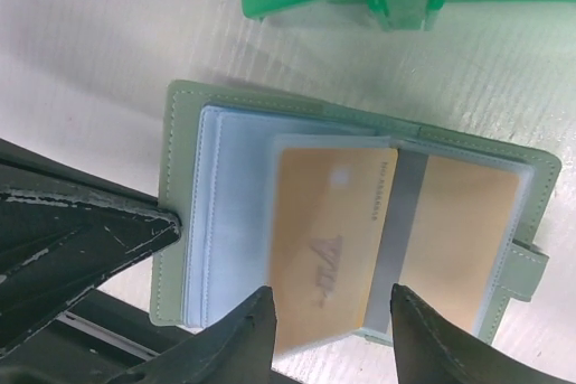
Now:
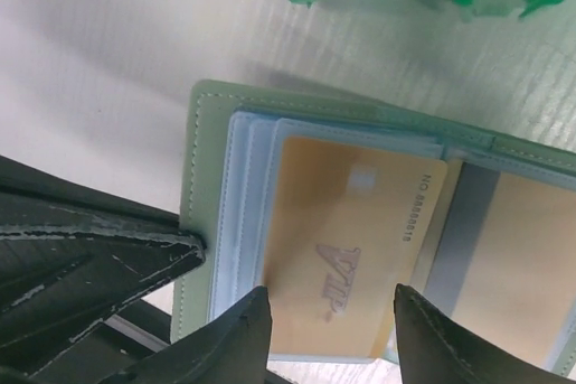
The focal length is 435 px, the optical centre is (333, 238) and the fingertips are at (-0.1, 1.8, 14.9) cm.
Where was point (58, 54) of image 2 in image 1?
[31, 68]
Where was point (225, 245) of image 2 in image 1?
[198, 222]
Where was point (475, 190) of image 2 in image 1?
[406, 170]
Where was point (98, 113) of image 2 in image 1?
[69, 121]
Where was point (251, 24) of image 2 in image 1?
[210, 39]
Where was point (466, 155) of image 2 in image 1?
[401, 142]
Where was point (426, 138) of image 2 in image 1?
[367, 130]
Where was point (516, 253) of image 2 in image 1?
[444, 221]
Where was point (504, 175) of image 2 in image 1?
[432, 157]
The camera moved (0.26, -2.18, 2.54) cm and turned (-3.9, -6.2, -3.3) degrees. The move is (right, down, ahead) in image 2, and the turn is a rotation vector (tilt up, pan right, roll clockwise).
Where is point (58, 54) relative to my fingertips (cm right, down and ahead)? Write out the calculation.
Match in image 1: (31, 68)
Lens distortion: small
Corrected for the turn = (31, 68) rotated by (3.9, 6.2, 3.3) degrees = (99, 30)
Shift in x = 99 - 58 = 41 px
Pixels from centre = 99 - 333 = -234 px
Depth = (focal length * move right - pixels from centre * move ahead) / shift = (435 * 0.26 - (-234) * 2.54) / 41 = (113.1 - (-594.36)) / 41 = 707.46 / 41 = 17.3 cm
Right of the camera = (x - centre x) * depth / focal length = (58 - 333) * 17.3 / 435 = -10.9 cm
Down from the camera = (y - centre y) * depth / focal length = (54 - 238) * 17.3 / 435 = -7.3 cm
Offset = (right, down, depth) - fingertips = (-10.9, -7.3, 17.3) - (-0.1, 1.8, 14.9) = (-10.8, -9.1, 2.4) cm
Between the fingers? no
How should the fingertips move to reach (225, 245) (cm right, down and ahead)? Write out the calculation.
Match in image 1: (198, 222)
Lens distortion: small
Corrected for the turn = (198, 222) rotated by (3.9, 6.2, 3.3) degrees = (249, 187)
Shift in y = 187 - 245 = -58 px
Pixels from centre = 187 - 238 = -51 px
Depth = (focal length * move down - pixels from centre * move ahead) / shift = (435 * (-2.18) - (-51) * 2.54) / (-58) = (-948.3 - (-129.54)) / (-58) = -818.76 / (-58) = 14.1 cm
Right of the camera = (x - centre x) * depth / focal length = (225 - 333) * 14.1 / 435 = -3.5 cm
Down from the camera = (y - centre y) * depth / focal length = (245 - 238) * 14.1 / 435 = 0.2 cm
Offset = (right, down, depth) - fingertips = (-3.5, 0.2, 14.1) - (-0.1, 1.8, 14.9) = (-3.4, -1.6, -0.8) cm
Between the fingers? maybe
